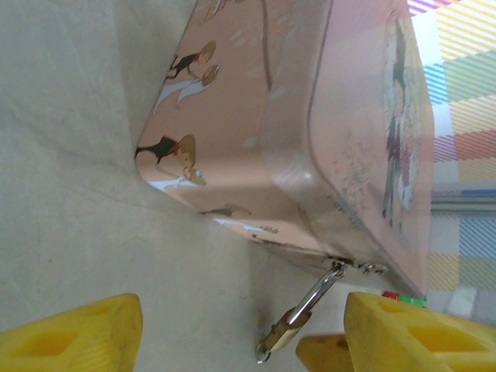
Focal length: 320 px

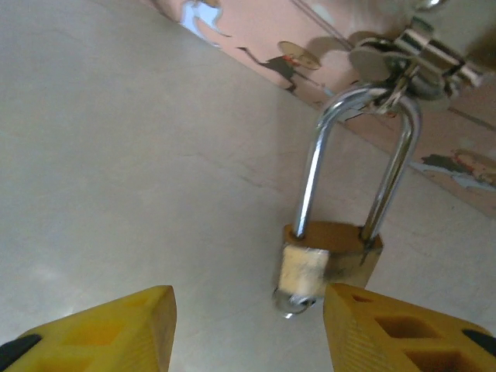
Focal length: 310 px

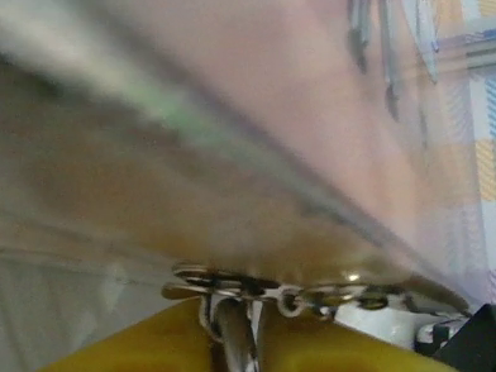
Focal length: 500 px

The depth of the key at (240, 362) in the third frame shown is 2.8in.
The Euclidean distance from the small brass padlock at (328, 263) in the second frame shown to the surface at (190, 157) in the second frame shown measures 2.5in.
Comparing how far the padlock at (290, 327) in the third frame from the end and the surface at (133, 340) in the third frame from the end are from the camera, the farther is the padlock at (290, 327) in the third frame from the end.
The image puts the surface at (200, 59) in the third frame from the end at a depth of 5.6in.
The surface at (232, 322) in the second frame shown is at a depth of 4.7in.
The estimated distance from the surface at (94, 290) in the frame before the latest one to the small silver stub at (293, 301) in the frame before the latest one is 3.0in.
